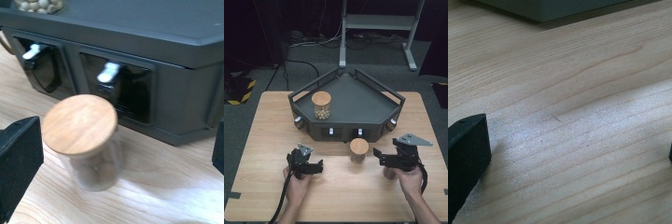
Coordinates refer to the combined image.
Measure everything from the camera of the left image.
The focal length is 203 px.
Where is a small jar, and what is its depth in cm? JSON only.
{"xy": [84, 140], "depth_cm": 16.5}
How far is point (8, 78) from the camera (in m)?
0.392
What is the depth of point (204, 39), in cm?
14.3
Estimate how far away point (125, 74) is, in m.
0.192
